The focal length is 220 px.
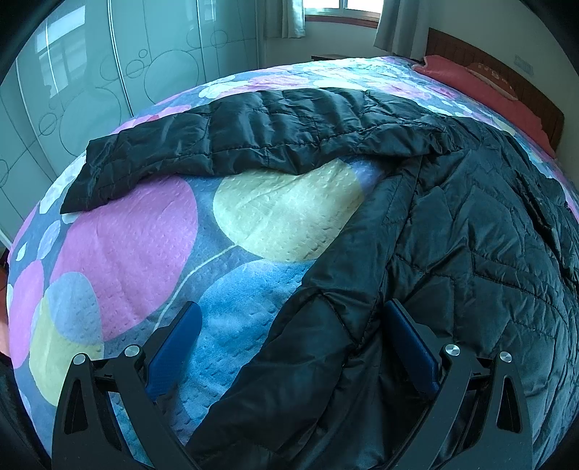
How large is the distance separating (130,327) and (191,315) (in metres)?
0.042

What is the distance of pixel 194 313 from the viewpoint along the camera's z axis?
95 mm

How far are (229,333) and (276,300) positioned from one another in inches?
1.12

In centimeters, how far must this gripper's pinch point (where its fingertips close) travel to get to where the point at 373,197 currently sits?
8.1

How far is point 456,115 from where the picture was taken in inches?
13.29

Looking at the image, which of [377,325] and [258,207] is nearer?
[377,325]

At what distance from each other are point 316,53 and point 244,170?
6.760 ft

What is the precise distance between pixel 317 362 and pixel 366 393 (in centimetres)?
3.0

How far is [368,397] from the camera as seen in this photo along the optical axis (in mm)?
75

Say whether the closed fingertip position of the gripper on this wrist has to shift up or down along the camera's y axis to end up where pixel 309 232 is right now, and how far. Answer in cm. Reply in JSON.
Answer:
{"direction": "up", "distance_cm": 4.1}

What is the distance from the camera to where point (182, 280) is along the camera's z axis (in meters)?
0.109

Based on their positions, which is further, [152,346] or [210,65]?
[210,65]

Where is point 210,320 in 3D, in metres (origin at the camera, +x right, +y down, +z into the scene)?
(-0.040, 0.039, 0.100)

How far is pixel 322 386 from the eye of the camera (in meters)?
0.072

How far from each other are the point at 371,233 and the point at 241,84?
367mm

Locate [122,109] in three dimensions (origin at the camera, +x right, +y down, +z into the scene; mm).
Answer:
(-1231, -966, 1036)

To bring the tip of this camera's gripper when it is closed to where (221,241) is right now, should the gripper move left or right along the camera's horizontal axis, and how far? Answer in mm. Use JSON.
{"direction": "left", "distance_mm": 41}

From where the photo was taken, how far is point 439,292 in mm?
97

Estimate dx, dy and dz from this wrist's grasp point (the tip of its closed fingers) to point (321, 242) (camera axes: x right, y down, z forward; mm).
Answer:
(17, -35, 0)

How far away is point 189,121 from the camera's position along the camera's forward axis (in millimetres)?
178

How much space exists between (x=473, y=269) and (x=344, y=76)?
502 mm

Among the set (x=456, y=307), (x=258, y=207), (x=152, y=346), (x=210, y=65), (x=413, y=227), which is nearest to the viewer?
(x=152, y=346)

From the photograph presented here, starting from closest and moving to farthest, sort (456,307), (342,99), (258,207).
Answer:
1. (456,307)
2. (258,207)
3. (342,99)

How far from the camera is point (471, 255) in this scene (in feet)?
0.347

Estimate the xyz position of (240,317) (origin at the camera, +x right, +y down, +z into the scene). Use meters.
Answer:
(-0.025, 0.037, 0.101)

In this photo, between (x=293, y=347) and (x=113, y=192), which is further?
(x=113, y=192)

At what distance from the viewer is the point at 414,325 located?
0.260ft
